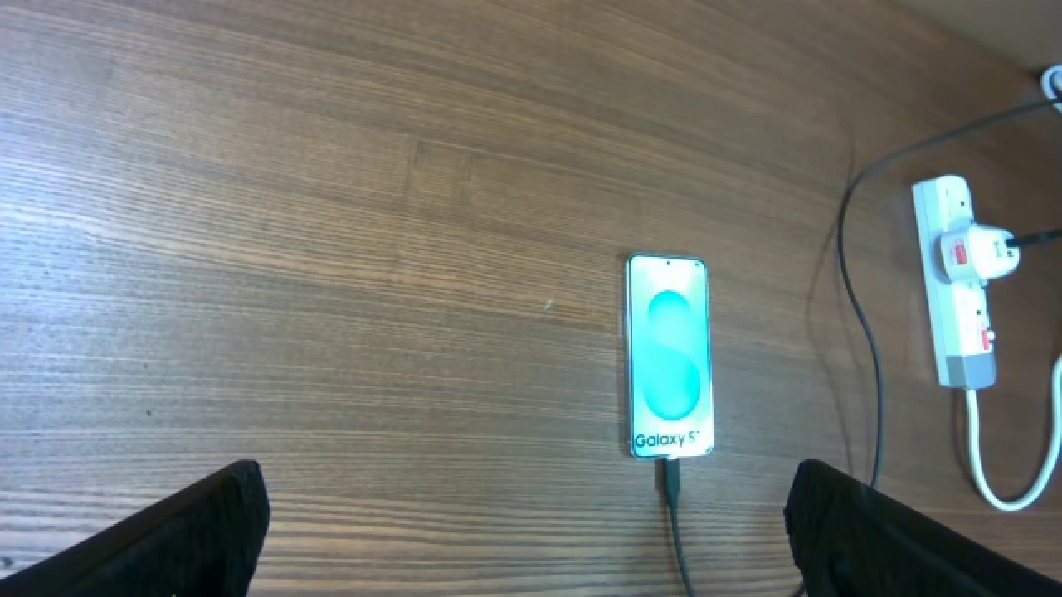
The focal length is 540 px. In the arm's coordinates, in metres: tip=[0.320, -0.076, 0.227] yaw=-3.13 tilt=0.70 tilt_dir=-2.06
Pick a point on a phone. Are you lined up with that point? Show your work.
Phone: at (669, 339)
Spot straight below the gripper: (376, 409)
Gap right in the image ≈ 0.204 m
Gap up in the image ≈ 0.049 m
Image right, in the arm's axes = (cos(yaw), sin(yaw)) = (cos(-3.13), sin(-3.13)) = (-1.000, -0.012)
Image up, in the arm's axes = (-sin(yaw), cos(yaw)) = (0.012, -1.000)
Move = gap right × image right + gap up × image up = 0.204 × (-1.000, -0.012) + 0.049 × (0.012, -1.000) = (-0.203, -0.051) m
New position = tip + move = (0.320, -0.076) + (-0.203, -0.051) = (0.117, -0.127) m
Length of the move = √((-0.203)² + (-0.051)²) = 0.209 m
Lined up (within 0.02 m)? 0.209 ≥ 0.02, so no
